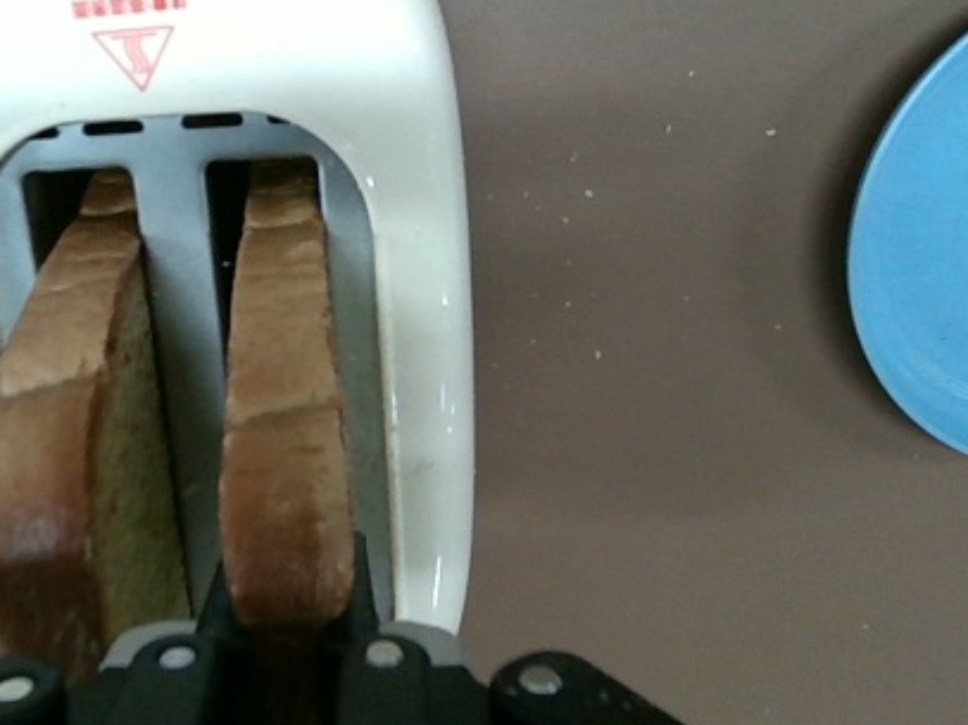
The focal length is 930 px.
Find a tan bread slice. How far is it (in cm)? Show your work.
Pixel: (286, 497)
Edge pixels: (226, 399), (340, 393)
Apparent size = sqrt((340 - 226)**2 + (399 - 393)**2) = 114 px
Actual size ~ 1.8 cm
Depth = focal length * actual size / apparent size = 930 * 1.8 / 114 = 14.7 cm
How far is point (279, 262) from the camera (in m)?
0.183
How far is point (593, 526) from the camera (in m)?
0.403
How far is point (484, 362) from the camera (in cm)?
38.4
